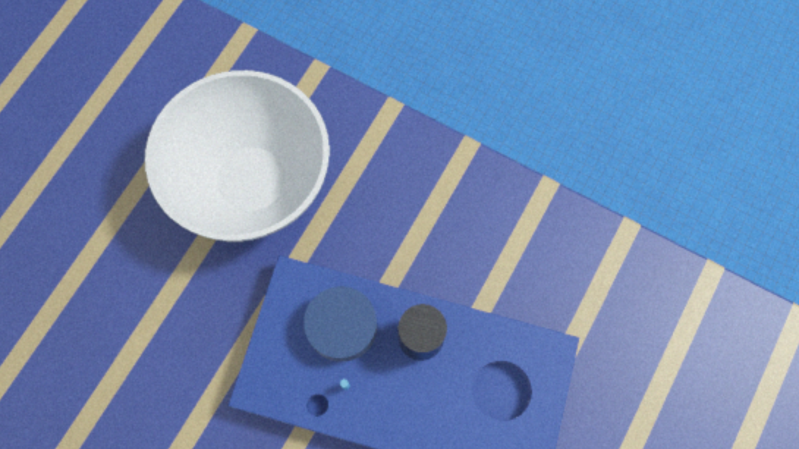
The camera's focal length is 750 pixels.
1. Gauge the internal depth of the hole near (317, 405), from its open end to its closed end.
0.4 inches
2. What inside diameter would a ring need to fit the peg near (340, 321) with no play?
1.6 inches
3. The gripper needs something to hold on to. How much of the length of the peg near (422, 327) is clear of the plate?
1.2 inches
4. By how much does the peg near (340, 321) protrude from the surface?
0.6 inches
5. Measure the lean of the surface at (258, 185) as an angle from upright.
90 deg
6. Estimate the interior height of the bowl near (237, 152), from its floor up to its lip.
1.6 inches
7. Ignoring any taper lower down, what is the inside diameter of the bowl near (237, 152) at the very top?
3.8 inches
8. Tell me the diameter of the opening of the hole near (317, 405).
0.5 inches
